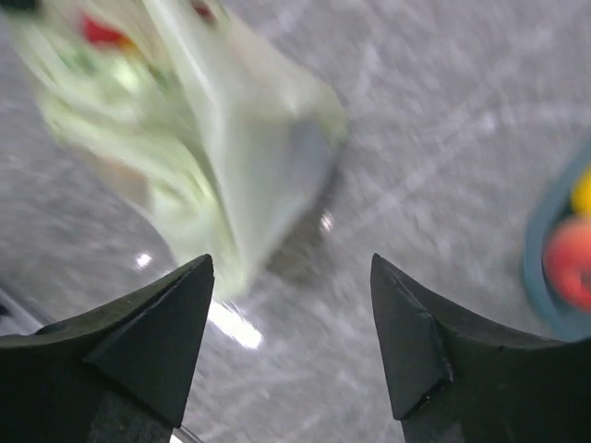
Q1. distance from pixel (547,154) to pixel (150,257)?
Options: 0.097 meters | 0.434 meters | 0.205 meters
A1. 0.434 meters

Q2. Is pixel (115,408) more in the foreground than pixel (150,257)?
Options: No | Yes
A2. Yes

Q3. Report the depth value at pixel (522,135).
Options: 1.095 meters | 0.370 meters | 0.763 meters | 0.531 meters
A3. 0.370 meters

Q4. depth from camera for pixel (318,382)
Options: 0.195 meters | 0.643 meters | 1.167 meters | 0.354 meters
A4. 0.354 meters

